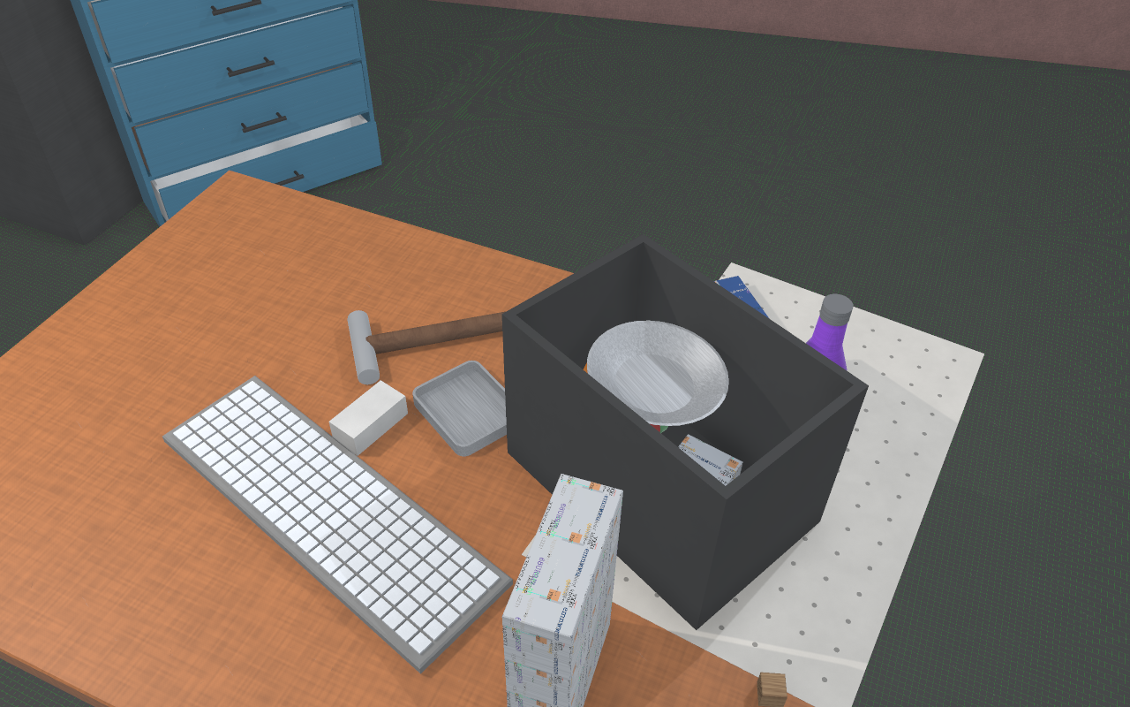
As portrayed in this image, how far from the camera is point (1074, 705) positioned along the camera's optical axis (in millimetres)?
1576

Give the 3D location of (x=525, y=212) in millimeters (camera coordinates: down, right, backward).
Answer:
(-373, -104, -2507)

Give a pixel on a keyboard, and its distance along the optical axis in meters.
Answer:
(341, 520), 1.014 meters

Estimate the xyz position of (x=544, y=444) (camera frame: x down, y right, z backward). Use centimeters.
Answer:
(9.8, -2.2, -101.7)

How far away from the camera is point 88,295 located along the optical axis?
1284 millimetres

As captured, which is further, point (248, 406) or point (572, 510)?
point (248, 406)

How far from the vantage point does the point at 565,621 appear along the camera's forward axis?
707 millimetres

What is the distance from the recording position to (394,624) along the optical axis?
3.050 feet

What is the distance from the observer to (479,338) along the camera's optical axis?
1.24m

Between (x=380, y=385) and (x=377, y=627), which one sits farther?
(x=380, y=385)

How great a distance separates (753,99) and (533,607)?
250.3 cm

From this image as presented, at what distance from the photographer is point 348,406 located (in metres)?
1.11

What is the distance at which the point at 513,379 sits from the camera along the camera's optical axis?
39.36 inches

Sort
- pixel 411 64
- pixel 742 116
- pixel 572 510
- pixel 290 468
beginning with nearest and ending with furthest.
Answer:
1. pixel 572 510
2. pixel 290 468
3. pixel 742 116
4. pixel 411 64

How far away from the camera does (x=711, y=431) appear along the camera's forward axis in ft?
3.62

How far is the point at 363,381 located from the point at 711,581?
20.11 inches

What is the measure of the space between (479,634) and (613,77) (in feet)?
7.84

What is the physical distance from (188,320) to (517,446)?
19.79 inches

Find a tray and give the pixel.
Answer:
(464,406)
